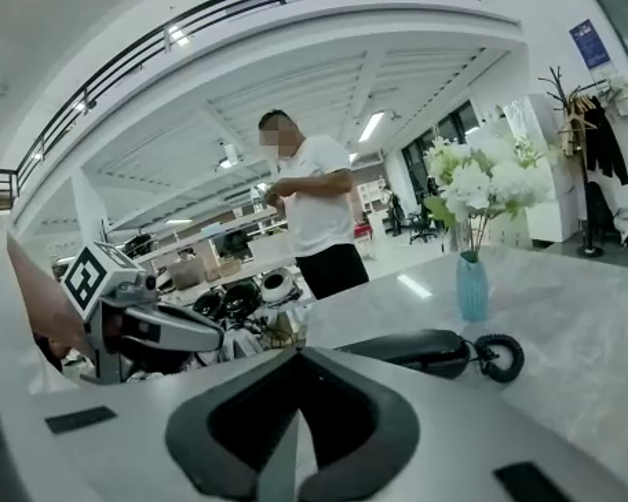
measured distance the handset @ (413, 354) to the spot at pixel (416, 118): 4.84 m.
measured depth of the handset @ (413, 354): 0.23 m.
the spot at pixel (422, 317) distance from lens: 0.39 m.
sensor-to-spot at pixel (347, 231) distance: 0.97 m.
